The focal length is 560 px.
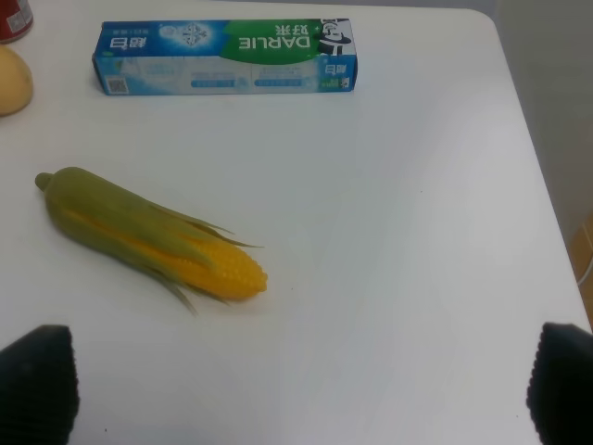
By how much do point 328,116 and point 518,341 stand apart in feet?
0.829

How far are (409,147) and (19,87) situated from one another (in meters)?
0.344

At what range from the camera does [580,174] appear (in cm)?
90.1

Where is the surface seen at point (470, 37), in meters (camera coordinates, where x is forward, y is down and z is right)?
(0.592, -0.198, 0.184)

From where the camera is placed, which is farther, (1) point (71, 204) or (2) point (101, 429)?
(1) point (71, 204)

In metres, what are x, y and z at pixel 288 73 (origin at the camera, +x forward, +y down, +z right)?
(0.514, -0.140, -0.006)

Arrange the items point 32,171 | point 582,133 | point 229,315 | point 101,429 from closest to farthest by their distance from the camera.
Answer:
point 101,429 < point 229,315 < point 32,171 < point 582,133

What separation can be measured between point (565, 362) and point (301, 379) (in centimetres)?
26.7

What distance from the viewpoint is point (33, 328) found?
0.380 m

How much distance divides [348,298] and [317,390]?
0.071 meters

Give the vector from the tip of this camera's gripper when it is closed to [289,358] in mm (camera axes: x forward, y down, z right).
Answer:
(252, 57, -8)

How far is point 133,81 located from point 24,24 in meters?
0.154

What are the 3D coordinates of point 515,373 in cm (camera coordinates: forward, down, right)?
(37.0, 9.7, 14.5)

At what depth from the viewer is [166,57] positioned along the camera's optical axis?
0.494m

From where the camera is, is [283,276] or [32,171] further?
[32,171]

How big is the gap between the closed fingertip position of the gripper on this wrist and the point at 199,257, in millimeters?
266

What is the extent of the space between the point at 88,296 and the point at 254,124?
0.686ft

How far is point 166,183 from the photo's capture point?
0.460 meters

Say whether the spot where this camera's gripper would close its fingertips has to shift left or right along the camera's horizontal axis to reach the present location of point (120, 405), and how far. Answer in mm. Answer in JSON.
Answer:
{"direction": "left", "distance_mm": 113}

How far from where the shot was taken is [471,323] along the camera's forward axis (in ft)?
1.284

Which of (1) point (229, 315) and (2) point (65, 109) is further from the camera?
(2) point (65, 109)

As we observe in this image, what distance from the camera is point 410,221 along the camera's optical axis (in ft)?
1.455

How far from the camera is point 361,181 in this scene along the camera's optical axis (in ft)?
1.535

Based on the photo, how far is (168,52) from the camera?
1.631 ft

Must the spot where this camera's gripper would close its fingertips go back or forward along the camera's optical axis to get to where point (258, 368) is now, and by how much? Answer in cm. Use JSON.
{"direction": "forward", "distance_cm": 24.7}

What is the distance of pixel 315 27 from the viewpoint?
1.713ft

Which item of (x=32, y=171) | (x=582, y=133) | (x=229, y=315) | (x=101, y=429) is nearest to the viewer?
(x=101, y=429)
